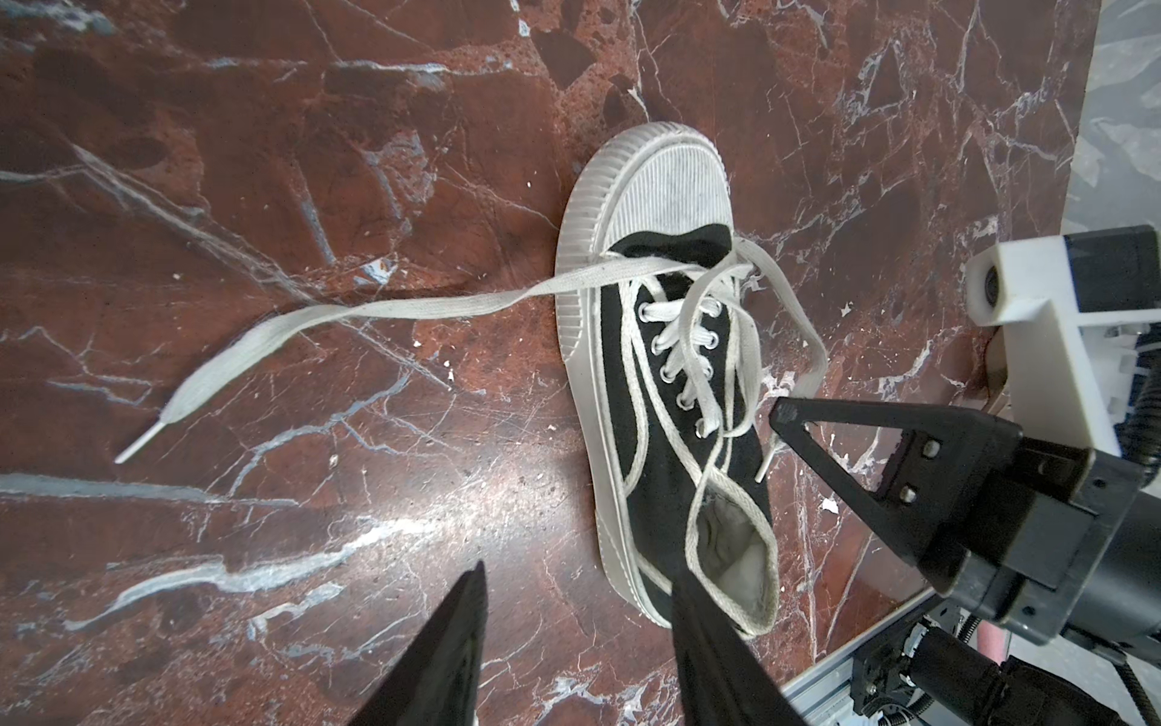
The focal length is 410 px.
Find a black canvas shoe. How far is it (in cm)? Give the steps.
Pixel: (659, 336)
Opposite edges: (649, 124), (747, 634)
Size in pixels = sqrt((747 - 649)^2 + (634 - 124)^2) = 519 px
Physical size ≈ 22.8 cm
Depth = focal length * physical size / size in pixels = 410 * 22.8 / 519 = 18.0 cm
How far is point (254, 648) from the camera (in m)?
0.174
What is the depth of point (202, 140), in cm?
14.4
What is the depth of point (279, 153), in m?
0.153
